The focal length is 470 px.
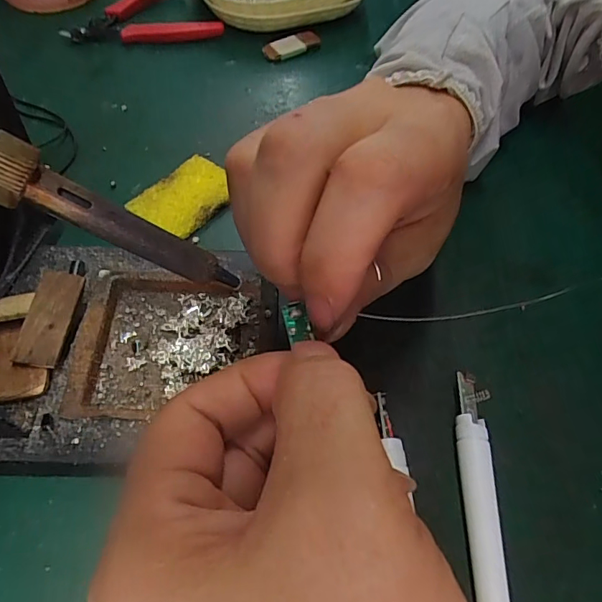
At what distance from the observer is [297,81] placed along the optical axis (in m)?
0.328

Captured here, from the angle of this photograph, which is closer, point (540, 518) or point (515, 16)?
point (540, 518)

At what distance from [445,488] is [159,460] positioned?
4.73 inches

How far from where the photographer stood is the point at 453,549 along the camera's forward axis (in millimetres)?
173

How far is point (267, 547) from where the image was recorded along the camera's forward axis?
7.7 centimetres

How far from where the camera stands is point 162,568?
83 mm

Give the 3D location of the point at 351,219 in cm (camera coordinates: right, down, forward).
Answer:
(1.2, -2.0, 11.4)

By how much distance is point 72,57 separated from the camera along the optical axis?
318 millimetres

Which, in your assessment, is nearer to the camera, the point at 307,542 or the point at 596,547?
the point at 307,542

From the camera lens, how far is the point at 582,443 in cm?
19.8

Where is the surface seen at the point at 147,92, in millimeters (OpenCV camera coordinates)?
(-103, -139, 300)

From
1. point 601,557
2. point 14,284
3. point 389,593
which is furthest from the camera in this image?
point 14,284

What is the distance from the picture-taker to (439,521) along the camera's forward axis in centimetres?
17.7

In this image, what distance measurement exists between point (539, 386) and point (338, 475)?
16.5 centimetres

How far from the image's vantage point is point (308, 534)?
74mm

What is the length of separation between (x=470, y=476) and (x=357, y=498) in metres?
0.123

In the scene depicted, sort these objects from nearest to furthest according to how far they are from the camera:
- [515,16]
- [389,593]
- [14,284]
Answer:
[389,593] → [14,284] → [515,16]

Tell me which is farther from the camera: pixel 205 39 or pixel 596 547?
pixel 205 39

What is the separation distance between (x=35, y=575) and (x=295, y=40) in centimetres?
35.7

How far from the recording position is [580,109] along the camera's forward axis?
0.323 meters

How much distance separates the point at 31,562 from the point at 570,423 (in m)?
0.211

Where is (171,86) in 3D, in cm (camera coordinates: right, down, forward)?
(-8.9, -14.8, 30.9)

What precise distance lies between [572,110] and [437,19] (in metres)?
0.134
